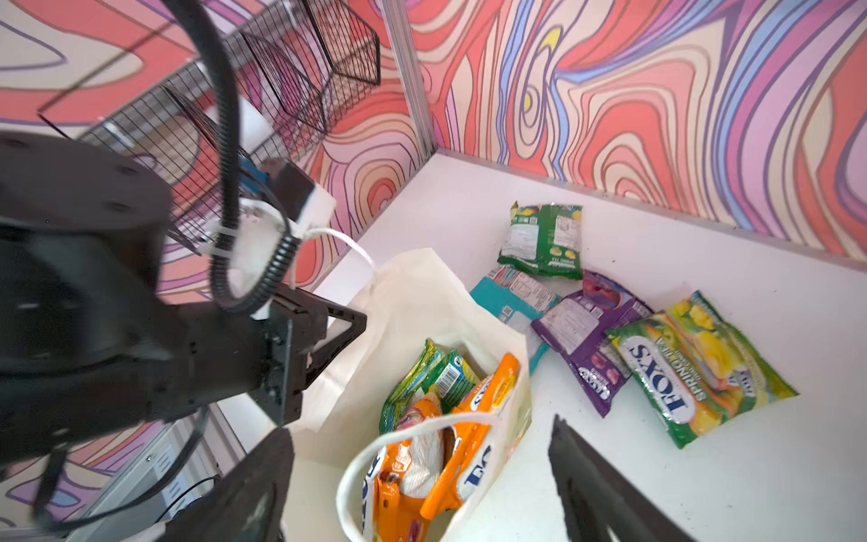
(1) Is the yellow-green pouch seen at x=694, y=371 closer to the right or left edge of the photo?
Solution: right
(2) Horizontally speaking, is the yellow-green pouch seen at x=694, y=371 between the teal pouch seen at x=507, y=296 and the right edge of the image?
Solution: yes
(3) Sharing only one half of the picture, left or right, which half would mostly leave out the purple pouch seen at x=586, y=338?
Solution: left
